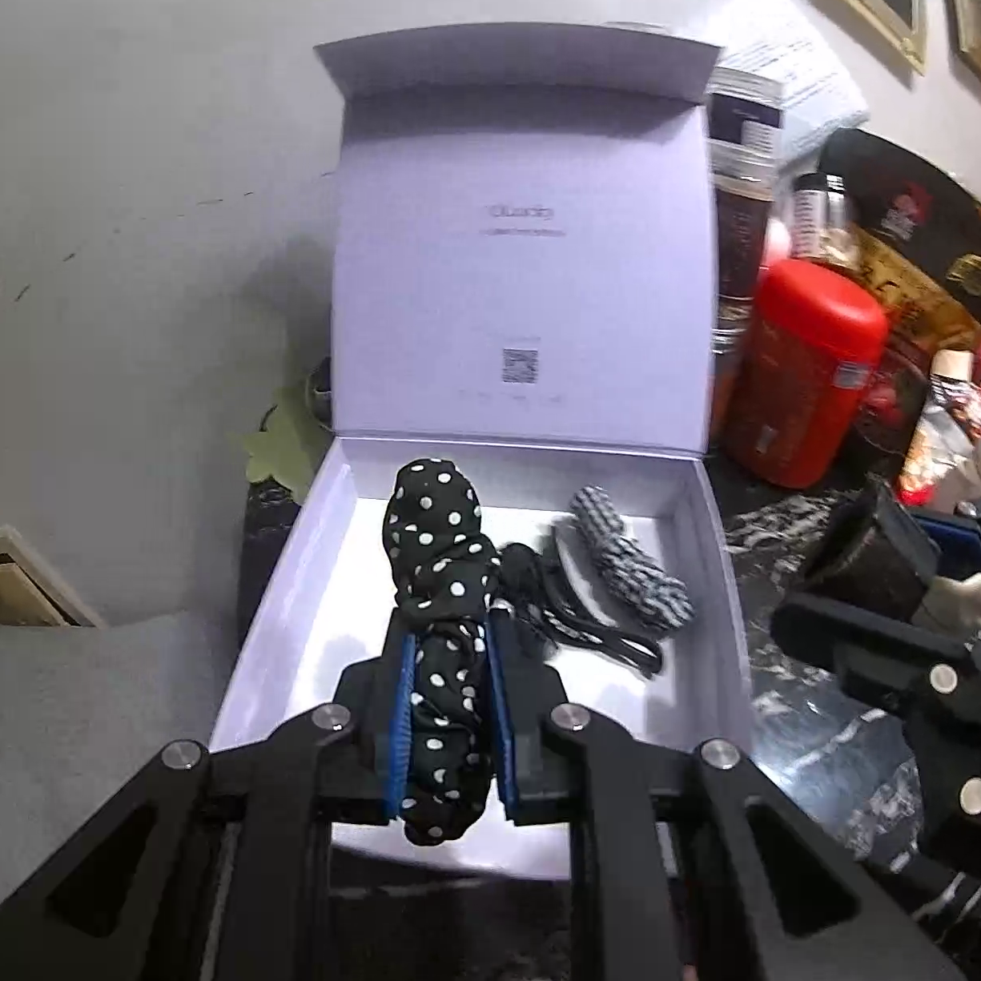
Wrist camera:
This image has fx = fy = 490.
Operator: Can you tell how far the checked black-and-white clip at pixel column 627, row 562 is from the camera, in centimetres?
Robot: 25
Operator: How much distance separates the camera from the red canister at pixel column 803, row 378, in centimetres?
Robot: 25
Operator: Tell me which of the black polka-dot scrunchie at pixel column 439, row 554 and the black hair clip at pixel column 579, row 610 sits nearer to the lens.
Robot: black polka-dot scrunchie
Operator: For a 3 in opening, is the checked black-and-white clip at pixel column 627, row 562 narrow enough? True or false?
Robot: true
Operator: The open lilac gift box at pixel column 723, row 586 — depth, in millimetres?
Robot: 214
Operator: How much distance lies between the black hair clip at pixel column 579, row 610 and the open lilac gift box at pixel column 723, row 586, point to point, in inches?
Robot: 3
